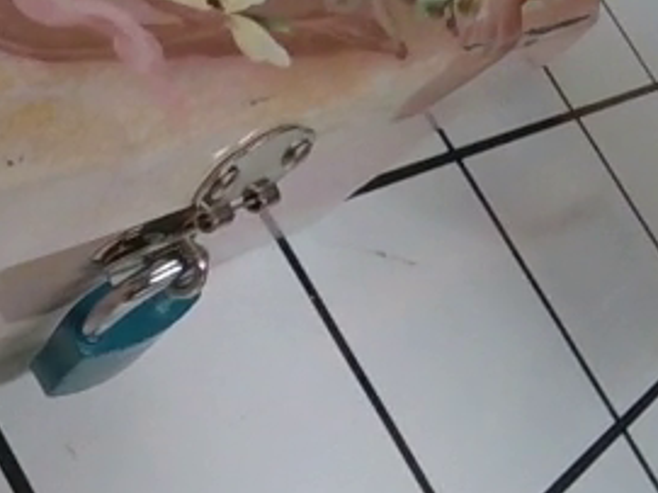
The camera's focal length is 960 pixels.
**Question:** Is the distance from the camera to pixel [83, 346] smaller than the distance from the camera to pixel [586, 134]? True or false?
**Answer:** True

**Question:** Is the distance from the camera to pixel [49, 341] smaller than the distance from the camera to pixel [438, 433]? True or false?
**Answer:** True

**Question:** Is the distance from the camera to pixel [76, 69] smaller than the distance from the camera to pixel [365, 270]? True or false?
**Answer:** True

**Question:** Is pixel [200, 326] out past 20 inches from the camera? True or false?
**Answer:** False

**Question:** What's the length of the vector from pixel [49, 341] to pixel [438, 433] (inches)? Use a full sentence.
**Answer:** A straight line from pixel [49, 341] to pixel [438, 433] would be 4.9 inches long.

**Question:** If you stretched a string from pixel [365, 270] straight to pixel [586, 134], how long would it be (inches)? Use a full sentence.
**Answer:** As the crow flies, pixel [365, 270] to pixel [586, 134] is 6.9 inches.

